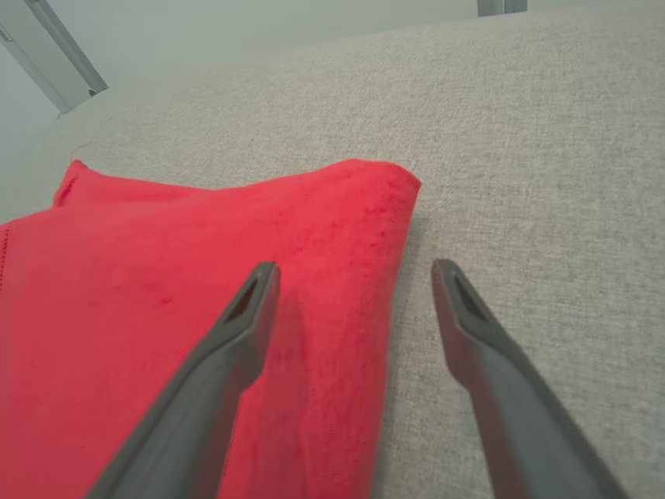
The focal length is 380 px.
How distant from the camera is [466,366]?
0.082 metres

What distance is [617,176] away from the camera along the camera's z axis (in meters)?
0.147

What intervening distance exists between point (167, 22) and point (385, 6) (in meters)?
0.476

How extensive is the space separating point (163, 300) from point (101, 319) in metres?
0.028

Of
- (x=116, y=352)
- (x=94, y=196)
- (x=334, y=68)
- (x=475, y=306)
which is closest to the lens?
(x=475, y=306)

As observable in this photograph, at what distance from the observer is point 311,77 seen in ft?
1.002

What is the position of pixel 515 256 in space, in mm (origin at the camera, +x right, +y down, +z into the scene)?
(68, 3, 140)

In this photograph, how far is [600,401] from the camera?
106mm

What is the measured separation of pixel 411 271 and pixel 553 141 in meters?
0.092

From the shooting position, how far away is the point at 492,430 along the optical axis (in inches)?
2.73

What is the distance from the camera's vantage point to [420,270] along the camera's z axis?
0.150 meters

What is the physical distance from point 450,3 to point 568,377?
637mm

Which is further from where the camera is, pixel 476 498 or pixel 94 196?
pixel 94 196

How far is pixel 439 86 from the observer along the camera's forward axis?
0.231 m

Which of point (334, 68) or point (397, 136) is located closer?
point (397, 136)

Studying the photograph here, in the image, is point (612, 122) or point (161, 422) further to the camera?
point (612, 122)

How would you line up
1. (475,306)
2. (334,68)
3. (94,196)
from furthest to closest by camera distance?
1. (334,68)
2. (94,196)
3. (475,306)

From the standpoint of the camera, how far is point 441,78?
238mm

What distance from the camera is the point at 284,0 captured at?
66.9 centimetres

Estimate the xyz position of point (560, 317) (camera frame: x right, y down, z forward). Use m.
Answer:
(0.074, 0.022, 0.122)

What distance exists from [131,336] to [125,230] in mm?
49

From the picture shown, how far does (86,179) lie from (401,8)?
587 millimetres

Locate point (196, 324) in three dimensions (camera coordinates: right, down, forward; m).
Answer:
(-0.046, 0.026, 0.132)
